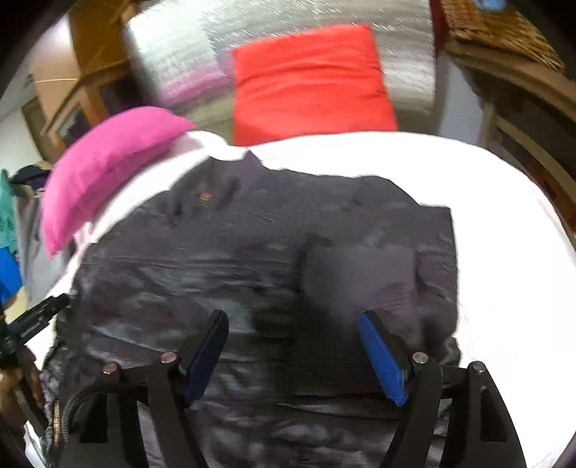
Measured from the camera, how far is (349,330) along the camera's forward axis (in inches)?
4.99

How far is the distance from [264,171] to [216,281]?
0.17 meters

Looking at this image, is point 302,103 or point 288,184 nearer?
point 288,184

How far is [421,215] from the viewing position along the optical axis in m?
0.17

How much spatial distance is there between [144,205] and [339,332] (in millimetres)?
363

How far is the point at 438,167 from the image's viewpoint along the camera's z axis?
26.7 cm

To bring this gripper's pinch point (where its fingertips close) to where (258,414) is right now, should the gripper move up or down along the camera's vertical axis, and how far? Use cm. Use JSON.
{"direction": "down", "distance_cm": 6.1}

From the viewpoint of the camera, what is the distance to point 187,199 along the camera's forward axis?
11.78 inches

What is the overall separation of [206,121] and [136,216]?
0.57 meters

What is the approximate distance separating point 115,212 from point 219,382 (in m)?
0.42

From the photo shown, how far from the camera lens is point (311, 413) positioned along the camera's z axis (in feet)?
0.34

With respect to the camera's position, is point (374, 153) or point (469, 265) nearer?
point (469, 265)

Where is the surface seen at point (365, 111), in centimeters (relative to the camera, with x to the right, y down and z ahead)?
(16.5, -31.9, 40.4)

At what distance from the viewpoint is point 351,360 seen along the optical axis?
11.4cm

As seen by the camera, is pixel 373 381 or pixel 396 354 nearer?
pixel 396 354

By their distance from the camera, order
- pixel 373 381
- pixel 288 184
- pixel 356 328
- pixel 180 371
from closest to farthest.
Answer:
pixel 180 371
pixel 373 381
pixel 356 328
pixel 288 184

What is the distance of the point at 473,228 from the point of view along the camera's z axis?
0.18 m

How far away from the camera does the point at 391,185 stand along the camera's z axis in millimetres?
204

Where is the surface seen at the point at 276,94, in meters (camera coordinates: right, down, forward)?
(-0.038, -0.378, 0.430)

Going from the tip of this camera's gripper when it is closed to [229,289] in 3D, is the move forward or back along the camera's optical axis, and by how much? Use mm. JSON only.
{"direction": "forward", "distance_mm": 41}

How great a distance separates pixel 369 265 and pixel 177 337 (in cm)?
15.8

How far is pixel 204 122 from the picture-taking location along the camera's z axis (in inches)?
26.83

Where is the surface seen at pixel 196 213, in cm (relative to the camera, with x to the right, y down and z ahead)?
(-12.5, -5.2, 27.0)

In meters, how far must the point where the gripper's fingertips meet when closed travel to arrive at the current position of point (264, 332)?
0.03

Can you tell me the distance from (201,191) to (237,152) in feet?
0.49

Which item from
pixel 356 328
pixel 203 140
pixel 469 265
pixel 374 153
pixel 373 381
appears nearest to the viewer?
pixel 373 381

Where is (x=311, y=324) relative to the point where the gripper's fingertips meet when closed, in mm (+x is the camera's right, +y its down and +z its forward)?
(11, 9, 5)
